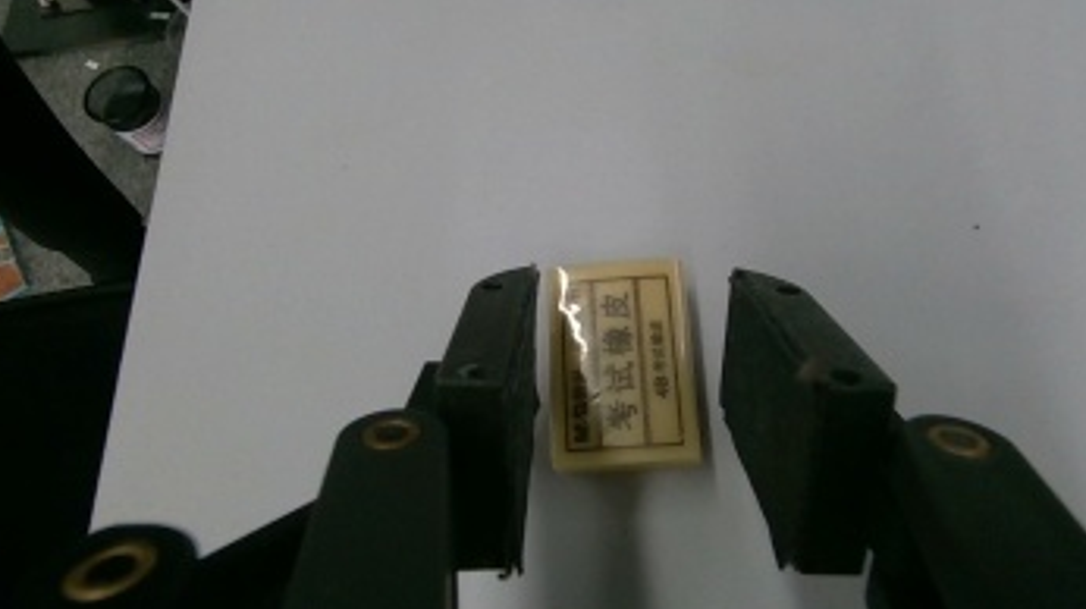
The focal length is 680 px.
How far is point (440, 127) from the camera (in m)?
0.14
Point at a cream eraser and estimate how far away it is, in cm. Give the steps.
Pixel: (623, 371)
Opposite edges: (620, 265), (628, 466)
Apparent size = √((628 − 620)² + (466 − 265)²) = 201 px
Real size ≈ 3.2 cm
Distance = focal length × real size / apparent size = 680 × 3.2 / 201 = 10.8 cm
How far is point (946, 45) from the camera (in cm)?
13.6
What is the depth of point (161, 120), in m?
0.97
